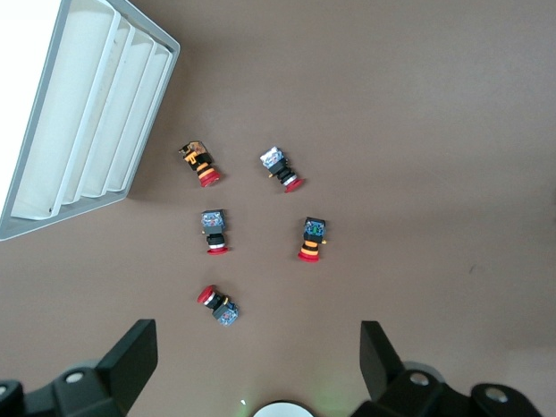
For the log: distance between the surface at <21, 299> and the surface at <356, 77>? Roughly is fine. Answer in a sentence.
Measured point to point, the surface at <21, 299> and the surface at <356, 77> are 30 inches apart.
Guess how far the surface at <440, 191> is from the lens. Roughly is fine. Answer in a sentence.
Along the camera's viewing axis, the surface at <440, 191> is 24 inches out.
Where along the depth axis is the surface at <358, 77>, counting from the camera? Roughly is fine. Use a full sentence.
The camera's distance to the surface at <358, 77> comes out to 23 inches.
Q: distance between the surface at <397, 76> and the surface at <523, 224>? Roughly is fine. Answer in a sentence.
The direct distance between the surface at <397, 76> and the surface at <523, 224> works out to 14 inches.
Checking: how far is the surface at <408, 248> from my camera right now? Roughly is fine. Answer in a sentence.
The photo places the surface at <408, 248> at a depth of 25 inches.
